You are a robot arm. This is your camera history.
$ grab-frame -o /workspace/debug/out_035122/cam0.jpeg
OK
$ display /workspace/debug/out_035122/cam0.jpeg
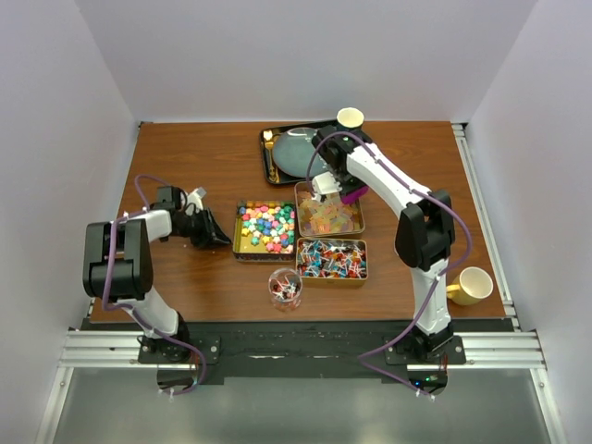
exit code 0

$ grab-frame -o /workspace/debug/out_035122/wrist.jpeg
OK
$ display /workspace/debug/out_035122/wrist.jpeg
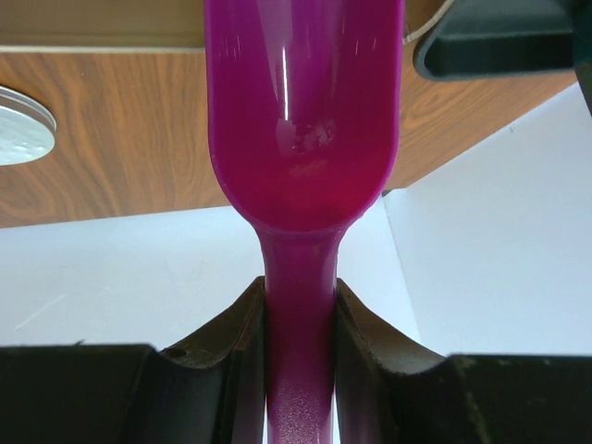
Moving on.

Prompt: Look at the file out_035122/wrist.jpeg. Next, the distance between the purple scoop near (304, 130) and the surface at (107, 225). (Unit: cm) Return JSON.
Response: {"value_cm": 48}

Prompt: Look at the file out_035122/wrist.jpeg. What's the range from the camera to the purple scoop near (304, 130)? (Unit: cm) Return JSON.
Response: {"value_cm": 9}

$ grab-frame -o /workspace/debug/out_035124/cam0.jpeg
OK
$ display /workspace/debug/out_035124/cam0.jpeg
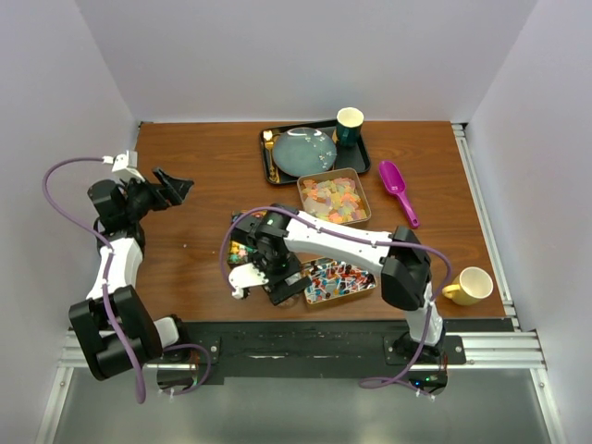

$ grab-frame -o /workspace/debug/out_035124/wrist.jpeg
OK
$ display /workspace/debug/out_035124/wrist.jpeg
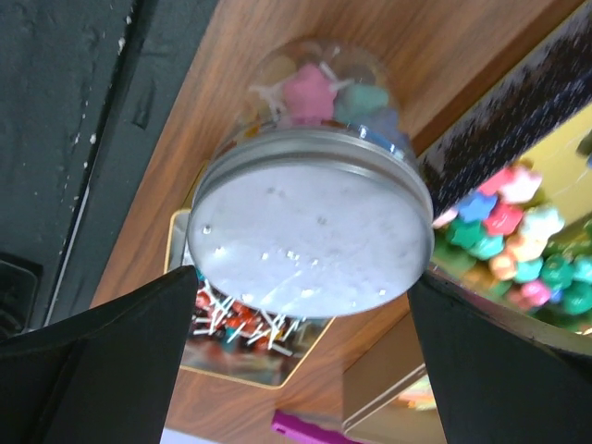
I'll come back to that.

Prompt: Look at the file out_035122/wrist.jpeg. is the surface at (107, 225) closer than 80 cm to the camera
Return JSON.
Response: {"value": true}

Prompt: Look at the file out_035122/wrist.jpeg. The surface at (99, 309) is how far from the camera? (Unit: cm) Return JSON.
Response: {"value_cm": 47}

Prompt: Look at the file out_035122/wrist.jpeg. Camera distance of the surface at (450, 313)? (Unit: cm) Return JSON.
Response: {"value_cm": 54}

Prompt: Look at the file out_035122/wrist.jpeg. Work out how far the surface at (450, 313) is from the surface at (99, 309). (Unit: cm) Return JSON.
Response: {"value_cm": 49}

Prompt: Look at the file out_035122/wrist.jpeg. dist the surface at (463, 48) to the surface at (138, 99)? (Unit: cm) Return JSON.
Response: {"value_cm": 22}

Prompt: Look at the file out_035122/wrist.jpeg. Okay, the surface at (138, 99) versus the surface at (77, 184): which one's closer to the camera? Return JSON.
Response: {"value": "surface at (138, 99)"}

